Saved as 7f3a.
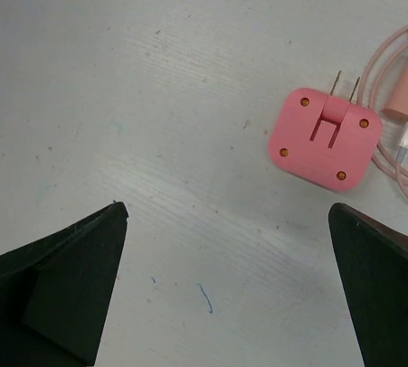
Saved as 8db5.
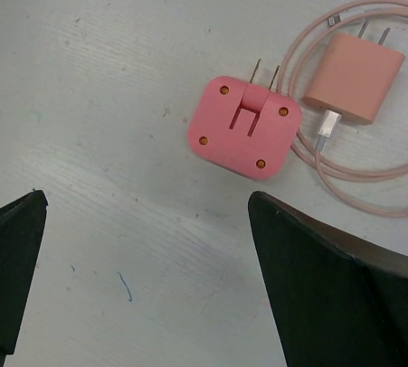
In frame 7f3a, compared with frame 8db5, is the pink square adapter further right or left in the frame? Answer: right
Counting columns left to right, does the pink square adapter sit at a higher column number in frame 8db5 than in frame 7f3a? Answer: no
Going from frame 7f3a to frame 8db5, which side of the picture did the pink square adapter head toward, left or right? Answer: left
